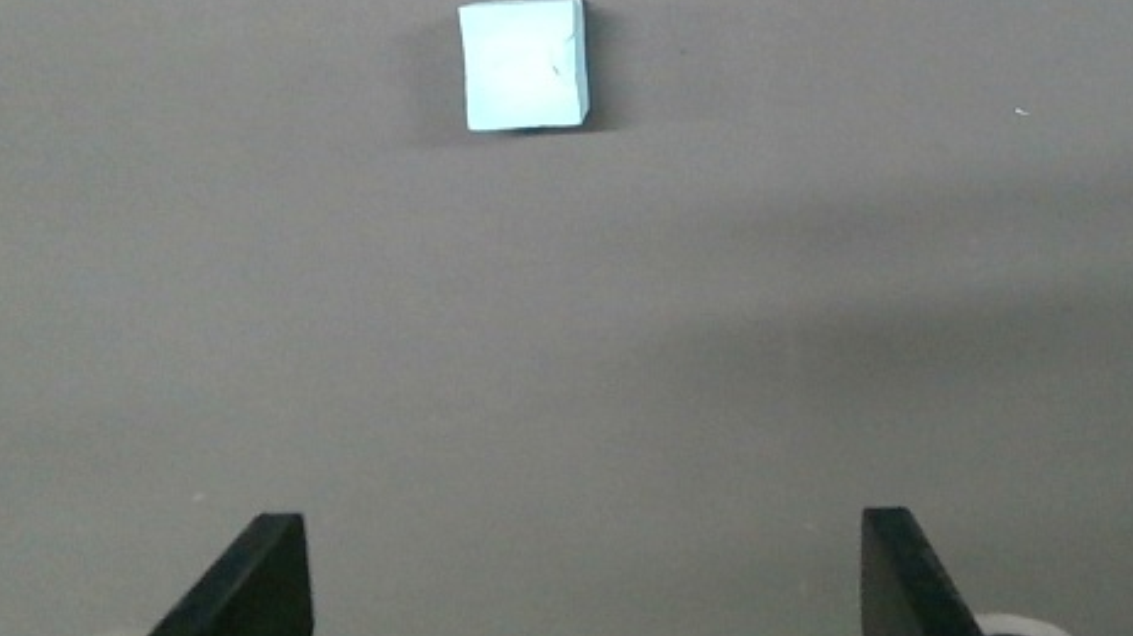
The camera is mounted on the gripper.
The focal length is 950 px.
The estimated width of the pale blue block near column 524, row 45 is 0.059m.
